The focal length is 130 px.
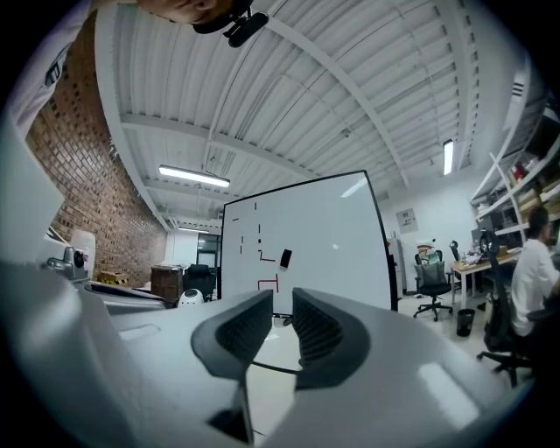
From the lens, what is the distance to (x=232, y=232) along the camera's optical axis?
3.518 ft

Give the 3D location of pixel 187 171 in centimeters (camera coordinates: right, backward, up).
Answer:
(-146.9, -175.1, 82.5)

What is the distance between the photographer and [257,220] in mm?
1003

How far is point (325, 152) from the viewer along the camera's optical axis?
2146mm

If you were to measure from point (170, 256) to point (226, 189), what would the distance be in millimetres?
2871

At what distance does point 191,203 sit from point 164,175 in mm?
1273

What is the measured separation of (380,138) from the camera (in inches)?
68.15

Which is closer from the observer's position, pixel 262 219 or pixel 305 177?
pixel 262 219

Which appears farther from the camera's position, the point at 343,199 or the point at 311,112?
the point at 311,112

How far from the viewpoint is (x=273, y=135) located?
1.778m

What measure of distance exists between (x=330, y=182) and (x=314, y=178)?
1.983 m

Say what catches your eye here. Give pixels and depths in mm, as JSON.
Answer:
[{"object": "board", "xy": [324, 236], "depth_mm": 786}]

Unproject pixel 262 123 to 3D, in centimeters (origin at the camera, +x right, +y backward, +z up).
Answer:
(-25.1, -158.1, 139.0)

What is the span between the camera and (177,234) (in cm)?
354.5

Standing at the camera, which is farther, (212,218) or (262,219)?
(212,218)

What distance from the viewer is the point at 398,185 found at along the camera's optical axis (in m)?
2.869

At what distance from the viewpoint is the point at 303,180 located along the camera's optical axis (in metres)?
2.862

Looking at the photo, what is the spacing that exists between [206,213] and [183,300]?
311.6cm
